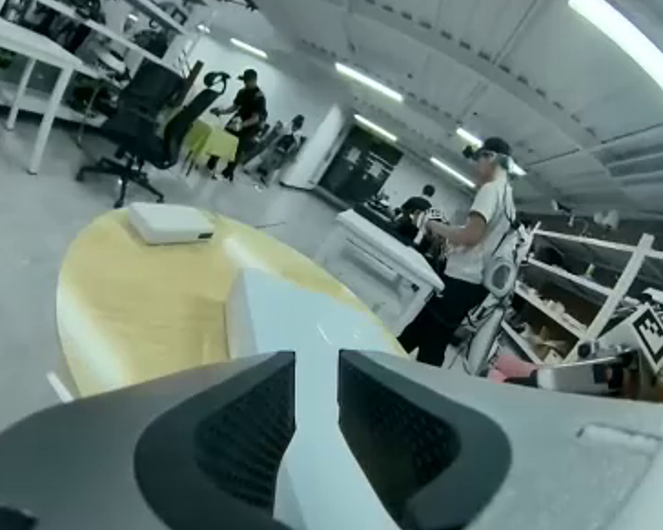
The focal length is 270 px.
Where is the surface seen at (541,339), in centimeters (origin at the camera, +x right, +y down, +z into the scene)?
(193.5, 76.4, 224.2)

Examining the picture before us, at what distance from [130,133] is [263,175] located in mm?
3329

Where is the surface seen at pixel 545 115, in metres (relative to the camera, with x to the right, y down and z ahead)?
(2.295, -1.468, 2.204)

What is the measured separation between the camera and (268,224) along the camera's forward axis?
3185 millimetres

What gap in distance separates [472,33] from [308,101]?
121.19 inches

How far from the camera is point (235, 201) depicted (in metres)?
3.155

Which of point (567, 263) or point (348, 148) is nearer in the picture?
point (567, 263)

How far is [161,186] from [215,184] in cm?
107.8

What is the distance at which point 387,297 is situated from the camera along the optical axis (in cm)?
140.2

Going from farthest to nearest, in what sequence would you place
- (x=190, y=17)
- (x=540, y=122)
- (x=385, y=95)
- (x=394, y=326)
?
(x=385, y=95), (x=540, y=122), (x=190, y=17), (x=394, y=326)

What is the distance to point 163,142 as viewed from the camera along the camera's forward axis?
1620mm

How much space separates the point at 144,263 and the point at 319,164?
4.706m

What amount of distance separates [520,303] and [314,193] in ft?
11.942

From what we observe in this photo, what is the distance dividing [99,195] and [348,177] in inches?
149.17

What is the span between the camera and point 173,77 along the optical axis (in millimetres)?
1733

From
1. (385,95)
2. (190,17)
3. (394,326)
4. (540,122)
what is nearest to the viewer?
(394,326)

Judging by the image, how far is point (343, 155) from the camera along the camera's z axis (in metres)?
4.523

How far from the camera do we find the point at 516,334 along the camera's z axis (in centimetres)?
247.4

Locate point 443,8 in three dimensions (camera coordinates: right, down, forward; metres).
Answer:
(1.108, -2.372, 1.806)

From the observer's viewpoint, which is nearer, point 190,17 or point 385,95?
point 190,17

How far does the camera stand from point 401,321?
1333mm

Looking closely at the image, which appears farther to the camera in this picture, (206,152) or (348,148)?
(348,148)

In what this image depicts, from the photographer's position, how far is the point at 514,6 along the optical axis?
53.21 inches
